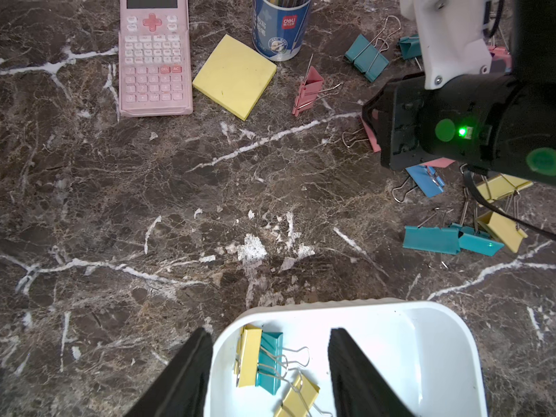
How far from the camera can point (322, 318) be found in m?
0.267

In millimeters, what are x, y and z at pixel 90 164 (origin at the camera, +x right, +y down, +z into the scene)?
(-216, -48, 262)

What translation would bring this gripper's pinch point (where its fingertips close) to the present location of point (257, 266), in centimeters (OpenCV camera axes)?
(-2.1, 1.2, 17.4)

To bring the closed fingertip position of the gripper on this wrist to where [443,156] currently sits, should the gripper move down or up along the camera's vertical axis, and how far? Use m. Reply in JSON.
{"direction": "up", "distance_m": 0.088}

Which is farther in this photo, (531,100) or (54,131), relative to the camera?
(54,131)

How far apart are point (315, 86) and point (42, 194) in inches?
12.72

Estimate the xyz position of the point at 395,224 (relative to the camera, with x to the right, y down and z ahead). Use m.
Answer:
(0.145, 0.018, 0.295)

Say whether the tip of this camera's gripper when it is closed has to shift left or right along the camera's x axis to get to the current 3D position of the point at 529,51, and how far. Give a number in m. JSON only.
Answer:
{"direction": "right", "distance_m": 0.114}

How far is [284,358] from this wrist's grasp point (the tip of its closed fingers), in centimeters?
19.2

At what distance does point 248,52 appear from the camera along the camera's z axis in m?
0.291

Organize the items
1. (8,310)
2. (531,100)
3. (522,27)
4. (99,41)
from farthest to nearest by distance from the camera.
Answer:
(99,41)
(8,310)
(531,100)
(522,27)

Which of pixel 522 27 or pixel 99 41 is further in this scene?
pixel 99 41

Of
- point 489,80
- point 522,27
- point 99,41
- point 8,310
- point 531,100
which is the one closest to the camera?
point 522,27

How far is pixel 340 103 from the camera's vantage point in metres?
0.306

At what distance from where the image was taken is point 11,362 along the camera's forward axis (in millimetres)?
230

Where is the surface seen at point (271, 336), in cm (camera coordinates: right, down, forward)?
(-0.7, 12.5, 24.4)

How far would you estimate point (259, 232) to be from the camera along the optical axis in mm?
274

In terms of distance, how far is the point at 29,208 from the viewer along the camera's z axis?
24.9 cm

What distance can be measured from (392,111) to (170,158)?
0.234 metres

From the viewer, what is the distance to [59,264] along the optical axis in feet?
0.805

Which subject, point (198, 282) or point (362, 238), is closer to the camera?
point (198, 282)

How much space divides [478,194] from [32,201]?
1.669 ft

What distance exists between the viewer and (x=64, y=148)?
10.25 inches

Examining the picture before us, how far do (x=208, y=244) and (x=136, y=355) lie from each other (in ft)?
0.429

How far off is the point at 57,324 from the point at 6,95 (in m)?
0.253

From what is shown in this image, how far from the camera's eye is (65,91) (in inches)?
10.56

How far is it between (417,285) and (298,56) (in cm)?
30.9
